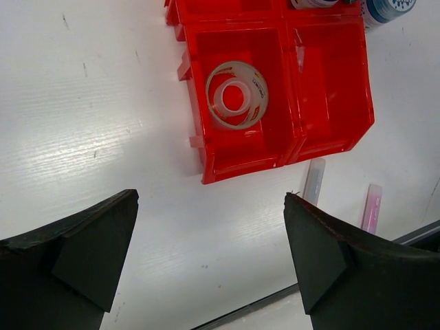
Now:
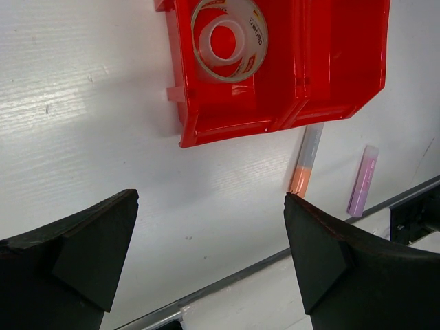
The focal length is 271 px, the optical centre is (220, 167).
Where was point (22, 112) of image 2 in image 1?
[77, 156]
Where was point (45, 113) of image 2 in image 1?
[93, 156]
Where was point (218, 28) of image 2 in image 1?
[228, 87]
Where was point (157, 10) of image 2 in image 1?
[180, 80]
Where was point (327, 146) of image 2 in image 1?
[331, 184]
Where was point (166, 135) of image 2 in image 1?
[190, 175]
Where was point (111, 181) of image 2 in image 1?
[140, 212]
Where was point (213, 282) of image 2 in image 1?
[228, 313]
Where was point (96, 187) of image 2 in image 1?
hidden
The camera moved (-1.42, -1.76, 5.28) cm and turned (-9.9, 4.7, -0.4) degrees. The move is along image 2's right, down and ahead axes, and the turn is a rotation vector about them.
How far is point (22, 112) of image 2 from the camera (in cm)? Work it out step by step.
Same point in image 1: (77, 156)
Lens distortion: small
Corrected for the turn = (77, 156) rotated by (9.9, -4.7, 0.4) degrees = (44, 105)
Parallax in x = 44 - 22 = 22 px
Pixels from centre = 44 - 220 = -176 px
Depth = (focal length * move right - pixels from centre * move ahead) / parallax = (271 * (-1.42) - (-176) * 5.28) / 22 = (-384.82 - (-929.28)) / 22 = 544.46 / 22 = 24.7 cm
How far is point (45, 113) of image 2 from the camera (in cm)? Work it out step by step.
Same point in image 1: (93, 156)
Lens distortion: small
Corrected for the turn = (93, 156) rotated by (9.9, -4.7, 0.4) degrees = (62, 106)
Parallax in x = 62 - 45 = 17 px
Pixels from centre = 62 - 220 = -158 px
Depth = (focal length * move right - pixels from centre * move ahead) / parallax = (271 * (-1.42) - (-158) * 5.28) / 17 = (-384.82 - (-834.24)) / 17 = 449.42 / 17 = 26.4 cm
